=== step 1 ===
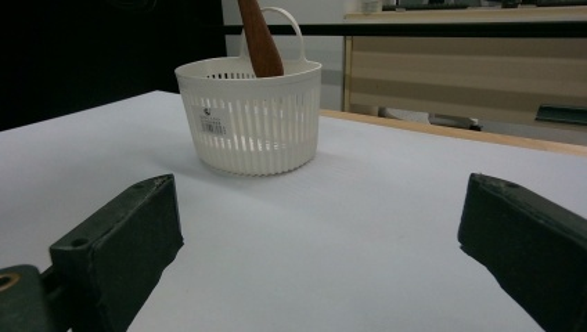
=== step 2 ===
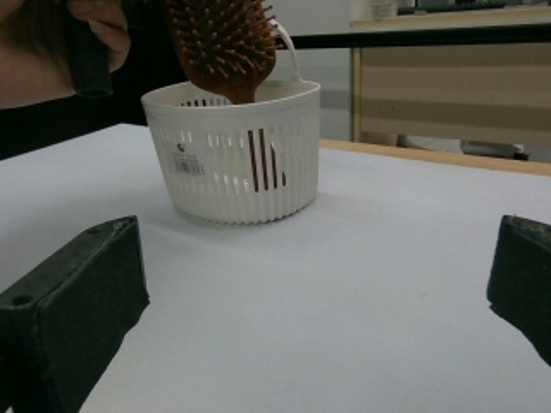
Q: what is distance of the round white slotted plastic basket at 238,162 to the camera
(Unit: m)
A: It's roughly 0.288 m from the lens.
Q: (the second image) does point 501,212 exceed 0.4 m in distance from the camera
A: no
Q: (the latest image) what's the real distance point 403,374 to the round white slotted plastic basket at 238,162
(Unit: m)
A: They're about 0.183 m apart.
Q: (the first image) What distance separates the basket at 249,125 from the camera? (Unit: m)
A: It's 0.283 m away.
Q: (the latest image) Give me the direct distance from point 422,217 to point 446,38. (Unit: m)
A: approx 0.880 m
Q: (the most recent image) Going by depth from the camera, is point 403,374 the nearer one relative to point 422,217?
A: yes
